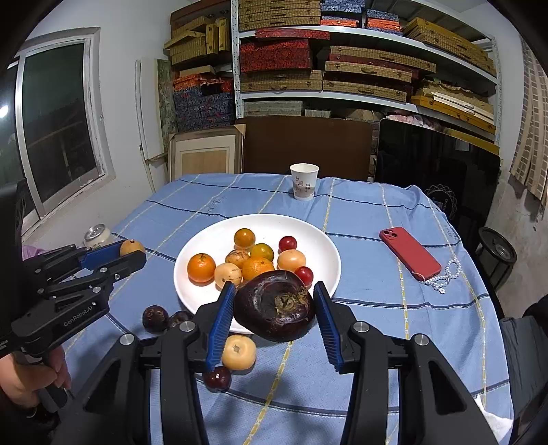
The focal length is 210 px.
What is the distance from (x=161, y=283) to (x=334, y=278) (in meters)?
0.281

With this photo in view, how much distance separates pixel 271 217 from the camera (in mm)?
416

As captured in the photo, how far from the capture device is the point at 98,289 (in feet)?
0.336

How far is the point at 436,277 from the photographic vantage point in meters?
0.293

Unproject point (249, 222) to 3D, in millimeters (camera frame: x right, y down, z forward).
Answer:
(-51, -22, 415)

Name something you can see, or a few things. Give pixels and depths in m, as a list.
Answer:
- dark fruit [274,304]: 0.102 m

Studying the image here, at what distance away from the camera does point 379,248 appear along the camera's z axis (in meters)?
0.376

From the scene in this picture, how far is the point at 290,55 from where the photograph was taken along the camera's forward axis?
0.881 metres

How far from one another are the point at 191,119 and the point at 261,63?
74.7 cm

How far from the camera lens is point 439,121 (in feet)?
3.055

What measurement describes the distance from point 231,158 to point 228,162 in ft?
0.111

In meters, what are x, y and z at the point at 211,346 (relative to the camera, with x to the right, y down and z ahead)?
(-0.024, 0.043, 0.070)

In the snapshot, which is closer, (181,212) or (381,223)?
(381,223)

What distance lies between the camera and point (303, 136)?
1215 millimetres

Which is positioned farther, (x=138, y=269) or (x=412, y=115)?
(x=412, y=115)

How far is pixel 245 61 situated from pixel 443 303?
1.433 metres

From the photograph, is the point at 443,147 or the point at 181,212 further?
the point at 443,147

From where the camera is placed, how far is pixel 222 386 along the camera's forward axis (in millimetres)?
177
